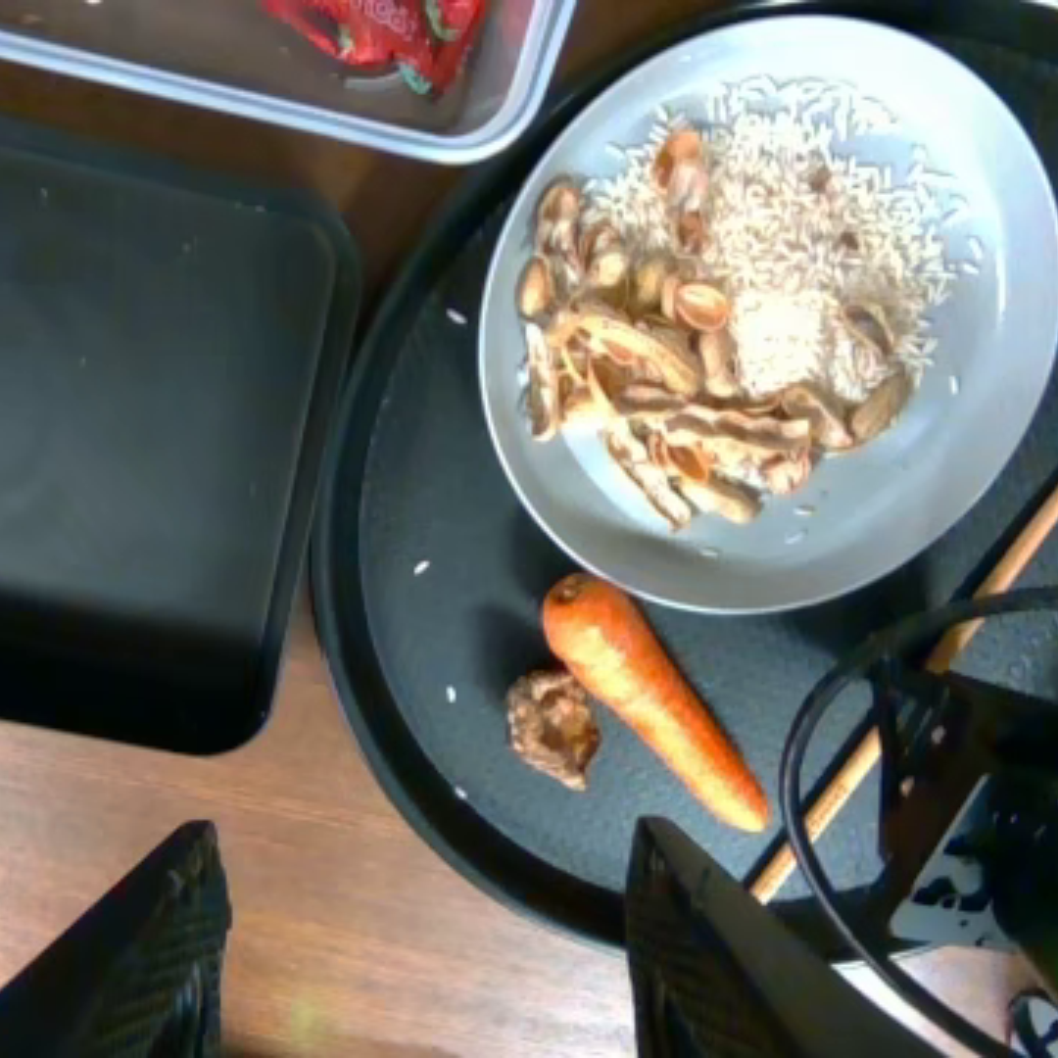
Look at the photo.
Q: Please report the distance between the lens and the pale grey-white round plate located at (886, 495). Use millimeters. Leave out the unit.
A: 332
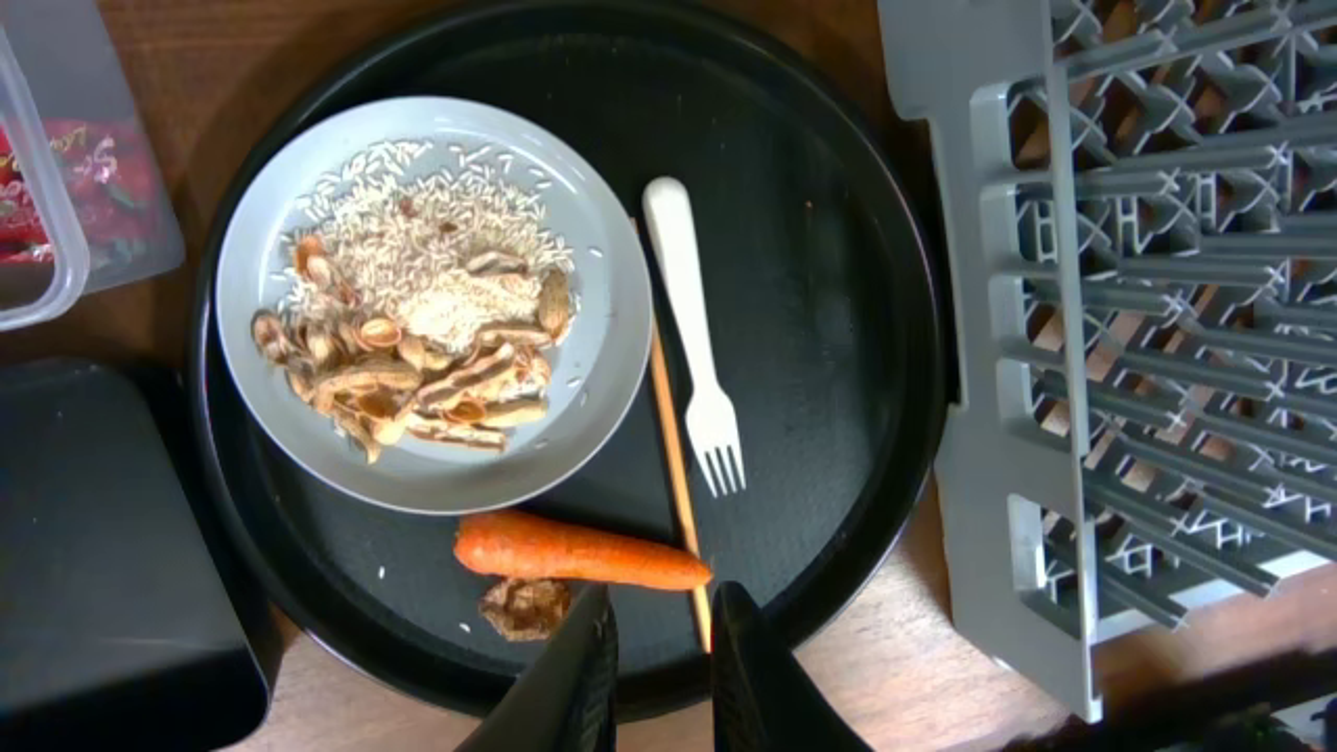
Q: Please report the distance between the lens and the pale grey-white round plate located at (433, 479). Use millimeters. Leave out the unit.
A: 326
